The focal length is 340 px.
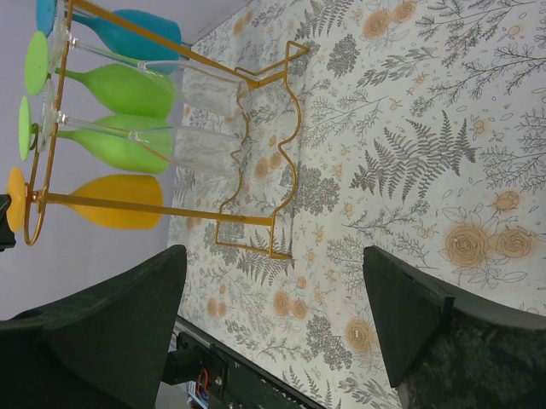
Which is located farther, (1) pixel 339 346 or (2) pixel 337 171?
(2) pixel 337 171

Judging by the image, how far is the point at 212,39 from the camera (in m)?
0.83

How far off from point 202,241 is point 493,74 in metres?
0.60

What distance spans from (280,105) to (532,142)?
0.39m

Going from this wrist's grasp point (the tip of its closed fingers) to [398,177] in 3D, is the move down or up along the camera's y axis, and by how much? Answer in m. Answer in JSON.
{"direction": "up", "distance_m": 0.056}

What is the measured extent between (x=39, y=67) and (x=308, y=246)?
0.41m

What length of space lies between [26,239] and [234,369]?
16.02 inches

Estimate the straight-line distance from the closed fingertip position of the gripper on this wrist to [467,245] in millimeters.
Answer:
270

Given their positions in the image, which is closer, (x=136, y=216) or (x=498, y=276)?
(x=498, y=276)

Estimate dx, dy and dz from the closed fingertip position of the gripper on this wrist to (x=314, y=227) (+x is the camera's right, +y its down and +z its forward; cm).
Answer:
(5.8, 0.9, 34.8)

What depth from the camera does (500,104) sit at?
1.075ft

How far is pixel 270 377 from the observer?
533 mm

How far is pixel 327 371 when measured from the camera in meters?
0.45

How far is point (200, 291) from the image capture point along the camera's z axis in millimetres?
729

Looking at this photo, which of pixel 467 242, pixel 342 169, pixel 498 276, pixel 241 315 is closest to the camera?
pixel 498 276

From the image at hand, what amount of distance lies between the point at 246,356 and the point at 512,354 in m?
0.59

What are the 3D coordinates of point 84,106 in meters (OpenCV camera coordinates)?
(-0.468, -0.248, 0.809)

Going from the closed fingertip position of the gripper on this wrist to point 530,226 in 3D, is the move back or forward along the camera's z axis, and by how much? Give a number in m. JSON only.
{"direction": "forward", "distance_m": 0.149}

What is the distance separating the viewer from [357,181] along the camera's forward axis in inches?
17.58

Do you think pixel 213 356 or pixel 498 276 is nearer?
pixel 498 276

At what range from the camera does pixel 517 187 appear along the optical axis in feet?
1.01

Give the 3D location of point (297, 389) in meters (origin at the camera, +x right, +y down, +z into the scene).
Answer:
(0.031, 0.267, 0.487)

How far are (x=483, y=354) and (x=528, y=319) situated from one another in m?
0.01

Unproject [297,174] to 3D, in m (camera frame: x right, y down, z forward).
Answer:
(0.034, -0.055, 0.538)

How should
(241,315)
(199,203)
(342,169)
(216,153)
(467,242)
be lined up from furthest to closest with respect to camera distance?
(199,203) → (241,315) → (342,169) → (216,153) → (467,242)

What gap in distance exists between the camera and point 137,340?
9.6cm

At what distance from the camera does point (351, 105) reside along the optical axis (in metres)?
0.47
